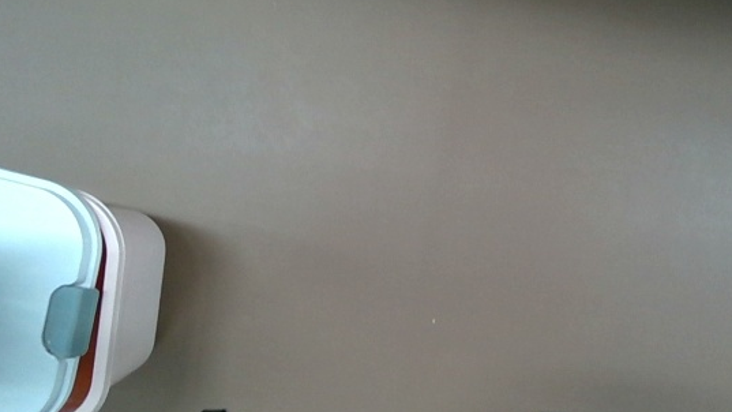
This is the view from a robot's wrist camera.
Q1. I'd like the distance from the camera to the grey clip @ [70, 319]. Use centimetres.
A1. 47.6 centimetres

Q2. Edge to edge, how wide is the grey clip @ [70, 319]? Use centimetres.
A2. 4.4 centimetres

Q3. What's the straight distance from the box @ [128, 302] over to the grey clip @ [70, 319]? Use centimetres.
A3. 5.6 centimetres

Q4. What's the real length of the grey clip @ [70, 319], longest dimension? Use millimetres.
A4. 71 millimetres

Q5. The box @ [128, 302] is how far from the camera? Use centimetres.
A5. 52.4 centimetres

